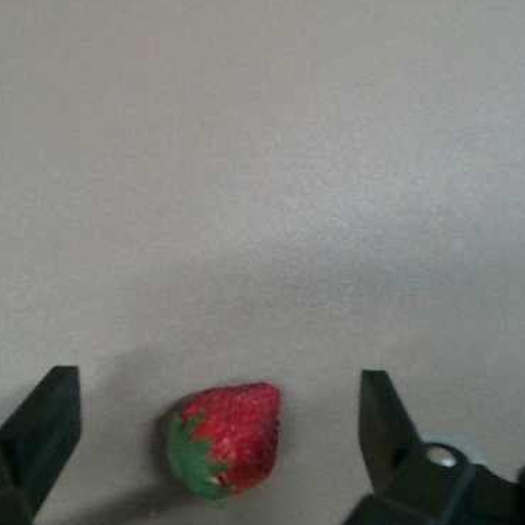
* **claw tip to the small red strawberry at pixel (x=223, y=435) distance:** 1 centimeter
